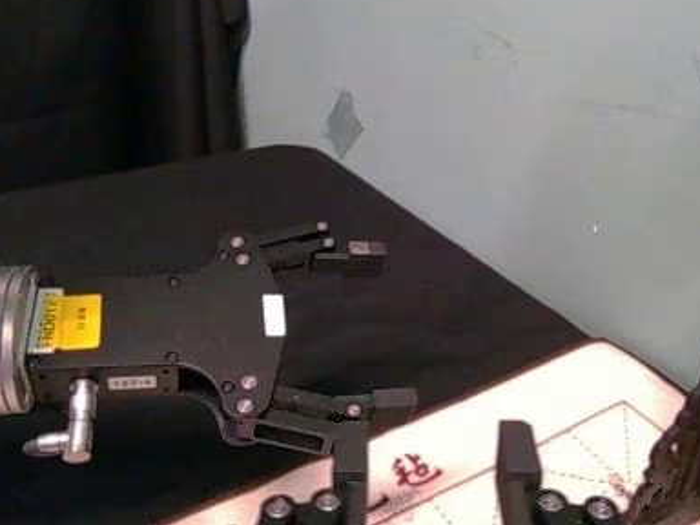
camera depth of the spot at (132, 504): 0.380 meters
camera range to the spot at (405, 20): 0.622 meters
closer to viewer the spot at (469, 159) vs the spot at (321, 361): The spot at (321, 361)
